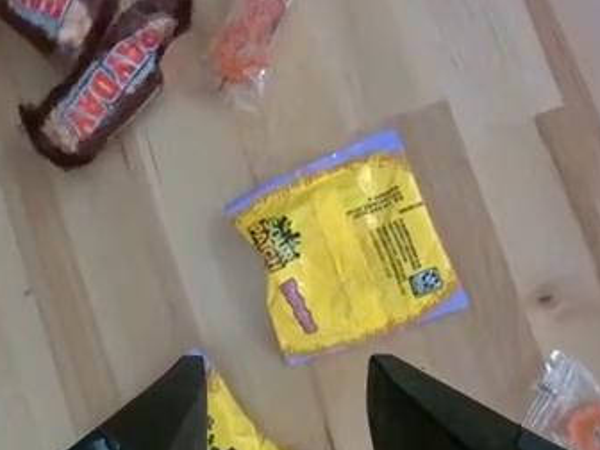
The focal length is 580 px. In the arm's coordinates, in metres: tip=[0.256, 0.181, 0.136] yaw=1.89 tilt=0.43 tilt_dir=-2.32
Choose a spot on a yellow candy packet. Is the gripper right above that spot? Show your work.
Yellow candy packet: at (334, 222)
Where the gripper would land: (344, 339)
Error right in the picture ≈ -0.004 m
Error up in the picture ≈ 0.049 m
Picture right, in the arm's axes = (cos(yaw), sin(yaw)) = (cos(1.89), sin(1.89)) = (-0.314, 0.949)
Picture up, in the arm's axes = (-sin(yaw), cos(yaw)) = (-0.949, -0.314)
Move = error right × picture right + error up × picture up = -0.004 × (-0.314, 0.949) + 0.049 × (-0.949, -0.314) = (-0.045, -0.019) m
Target = tip + move = (0.256, 0.181) + (-0.045, -0.019) = (0.211, 0.162) m
Distance to move = √((-0.045)² + (-0.019)²) = 0.049 m
Lined up (within 0.02 m)? 0.049 ≥ 0.02, so no
